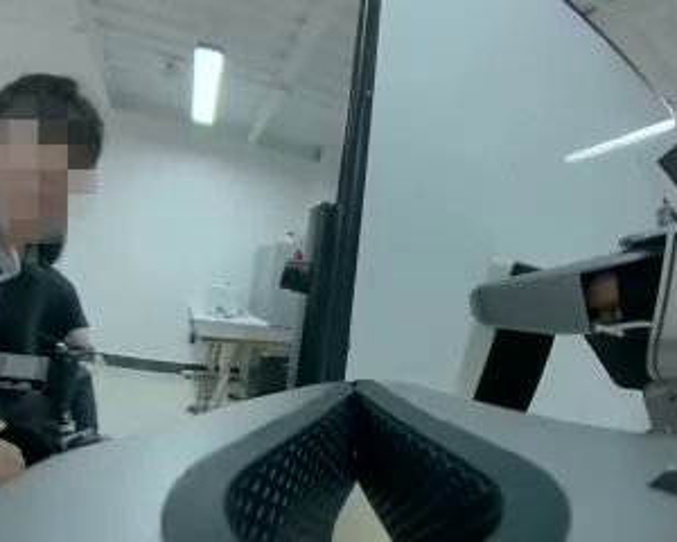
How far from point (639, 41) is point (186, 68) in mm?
4791

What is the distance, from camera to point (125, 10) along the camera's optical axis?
2.435m

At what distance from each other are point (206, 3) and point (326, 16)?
1.128m

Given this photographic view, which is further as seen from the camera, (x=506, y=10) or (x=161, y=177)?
(x=161, y=177)

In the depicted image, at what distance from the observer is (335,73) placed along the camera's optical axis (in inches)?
123.32

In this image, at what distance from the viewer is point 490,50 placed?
1.323ft

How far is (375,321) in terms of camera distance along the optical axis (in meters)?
0.294

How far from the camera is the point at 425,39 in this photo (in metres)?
0.345

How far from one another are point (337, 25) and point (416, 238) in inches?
120.21

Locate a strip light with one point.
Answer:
[199,84]

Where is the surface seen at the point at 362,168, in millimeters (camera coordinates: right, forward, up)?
(21, 292, 91)

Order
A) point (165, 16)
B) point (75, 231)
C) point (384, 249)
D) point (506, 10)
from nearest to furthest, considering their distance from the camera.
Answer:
point (384, 249)
point (506, 10)
point (165, 16)
point (75, 231)

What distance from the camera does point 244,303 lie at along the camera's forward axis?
4053mm

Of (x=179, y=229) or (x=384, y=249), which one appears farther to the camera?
(x=179, y=229)

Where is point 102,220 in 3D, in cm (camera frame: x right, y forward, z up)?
(-273.4, 350.6, 50.7)

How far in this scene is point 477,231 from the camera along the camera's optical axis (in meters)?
0.357

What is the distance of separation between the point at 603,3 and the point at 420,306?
3369mm

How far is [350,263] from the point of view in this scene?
28.0cm
